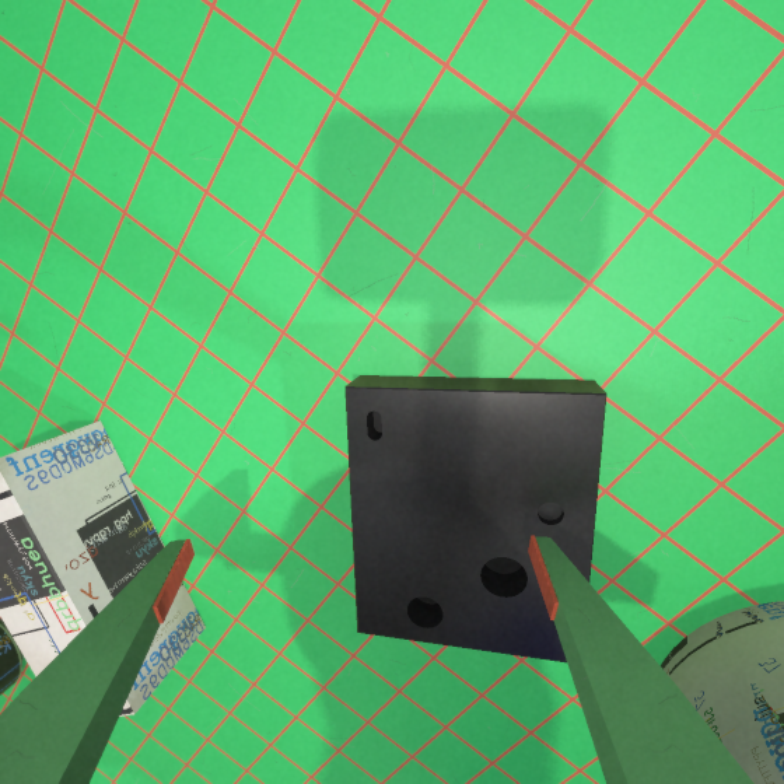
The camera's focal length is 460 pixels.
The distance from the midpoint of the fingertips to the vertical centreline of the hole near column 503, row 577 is 5 centimeters.
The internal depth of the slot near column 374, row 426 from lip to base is 1 centimeter.
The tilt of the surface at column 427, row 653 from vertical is 90°.
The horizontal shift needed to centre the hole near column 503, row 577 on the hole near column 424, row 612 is 3 centimeters.
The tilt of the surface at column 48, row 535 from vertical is 0°.
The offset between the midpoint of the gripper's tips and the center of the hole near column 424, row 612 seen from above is 5 centimeters.
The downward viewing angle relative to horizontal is 71°.
